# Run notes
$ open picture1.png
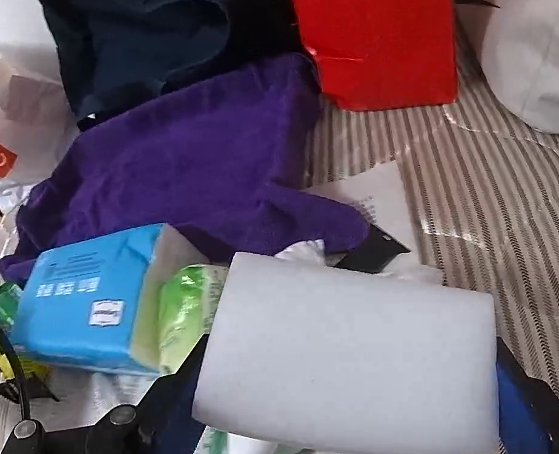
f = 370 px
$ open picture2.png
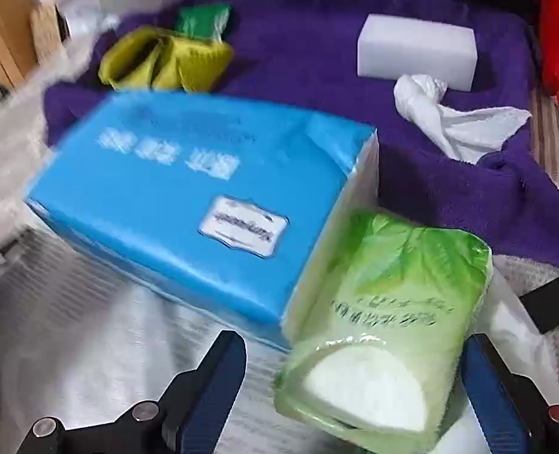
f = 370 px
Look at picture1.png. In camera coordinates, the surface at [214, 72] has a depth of 36.5 cm.
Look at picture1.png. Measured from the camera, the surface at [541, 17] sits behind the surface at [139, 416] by 9.1 cm.
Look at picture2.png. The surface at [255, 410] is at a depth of 13.7 cm.
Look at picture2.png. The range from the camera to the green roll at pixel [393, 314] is 9.9 cm.
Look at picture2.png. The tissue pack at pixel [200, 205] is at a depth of 12.5 cm.
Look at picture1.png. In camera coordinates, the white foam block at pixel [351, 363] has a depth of 8.6 cm.
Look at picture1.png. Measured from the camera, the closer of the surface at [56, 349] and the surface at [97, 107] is the surface at [56, 349].
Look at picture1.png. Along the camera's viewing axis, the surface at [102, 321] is 19.1 cm out.
